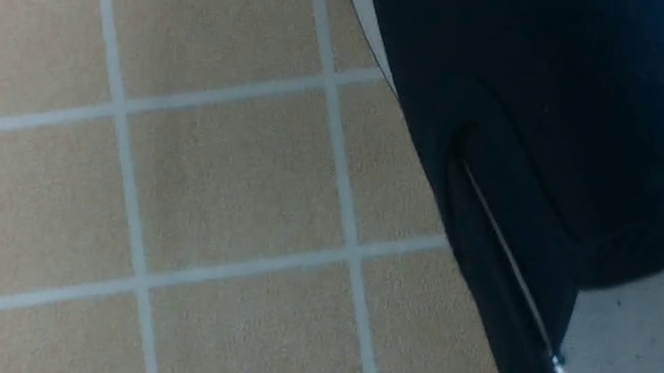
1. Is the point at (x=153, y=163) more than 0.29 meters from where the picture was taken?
no
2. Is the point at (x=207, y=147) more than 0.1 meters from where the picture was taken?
yes
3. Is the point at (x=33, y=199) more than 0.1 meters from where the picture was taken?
yes
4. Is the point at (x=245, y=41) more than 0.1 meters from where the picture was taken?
yes
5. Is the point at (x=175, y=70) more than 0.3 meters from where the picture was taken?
no
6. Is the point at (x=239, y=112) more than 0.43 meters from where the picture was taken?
no
